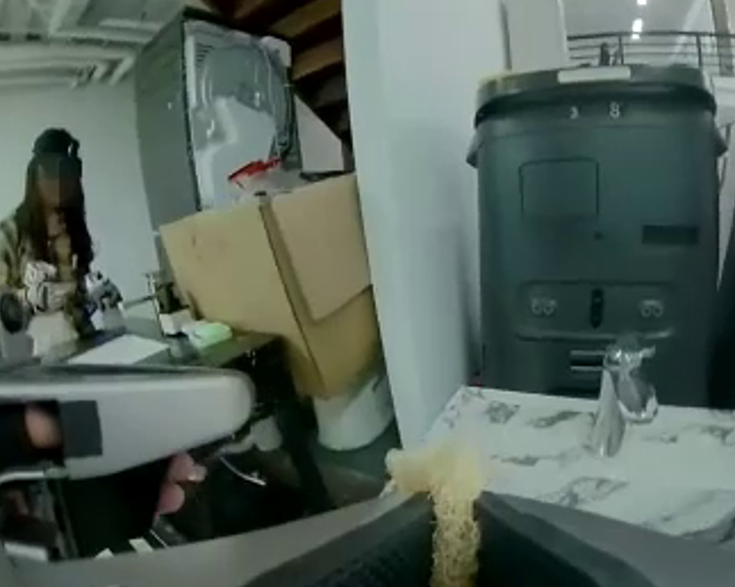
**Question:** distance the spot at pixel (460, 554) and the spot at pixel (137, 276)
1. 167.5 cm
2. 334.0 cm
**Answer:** 2. 334.0 cm

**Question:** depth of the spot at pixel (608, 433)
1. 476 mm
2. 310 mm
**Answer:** 2. 310 mm

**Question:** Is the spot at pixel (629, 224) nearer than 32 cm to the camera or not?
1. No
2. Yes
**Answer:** 1. No

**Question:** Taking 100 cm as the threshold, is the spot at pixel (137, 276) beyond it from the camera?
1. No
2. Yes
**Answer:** 2. Yes

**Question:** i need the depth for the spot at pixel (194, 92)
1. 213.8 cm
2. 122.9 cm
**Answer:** 2. 122.9 cm

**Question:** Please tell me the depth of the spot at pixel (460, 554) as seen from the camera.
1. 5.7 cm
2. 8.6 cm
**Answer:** 2. 8.6 cm

